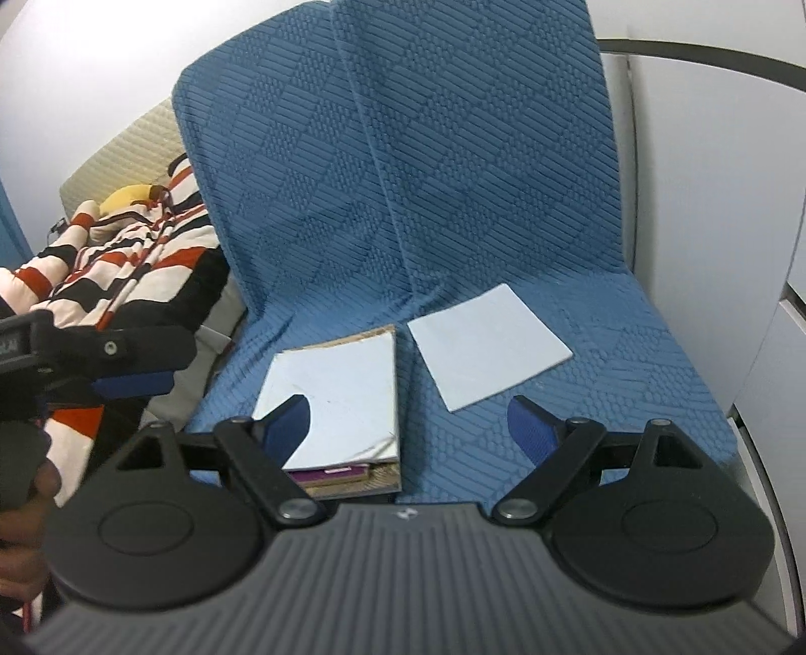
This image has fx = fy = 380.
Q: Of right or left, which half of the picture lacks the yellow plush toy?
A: right
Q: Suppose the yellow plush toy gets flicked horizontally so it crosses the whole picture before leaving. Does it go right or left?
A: right
